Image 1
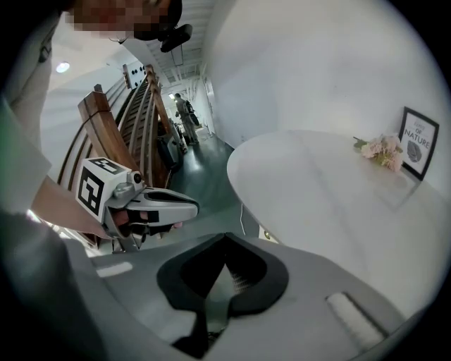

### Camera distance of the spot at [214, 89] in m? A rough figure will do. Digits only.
2.1

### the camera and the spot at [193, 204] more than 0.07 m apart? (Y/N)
Y

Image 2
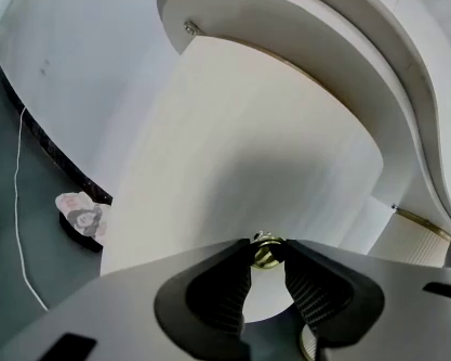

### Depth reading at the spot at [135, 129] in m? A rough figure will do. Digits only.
0.7

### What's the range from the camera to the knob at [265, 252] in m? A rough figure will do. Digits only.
0.1

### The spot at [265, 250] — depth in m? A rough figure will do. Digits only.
0.1

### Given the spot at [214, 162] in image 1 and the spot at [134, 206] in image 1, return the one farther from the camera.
spot at [214, 162] in image 1

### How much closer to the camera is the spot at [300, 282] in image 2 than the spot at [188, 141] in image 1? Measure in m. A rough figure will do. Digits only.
3.7

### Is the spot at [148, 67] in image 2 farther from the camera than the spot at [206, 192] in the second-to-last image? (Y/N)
N

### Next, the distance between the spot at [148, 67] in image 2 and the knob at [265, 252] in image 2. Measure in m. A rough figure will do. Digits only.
0.9

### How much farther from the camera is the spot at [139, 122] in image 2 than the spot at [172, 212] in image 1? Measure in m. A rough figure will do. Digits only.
0.6

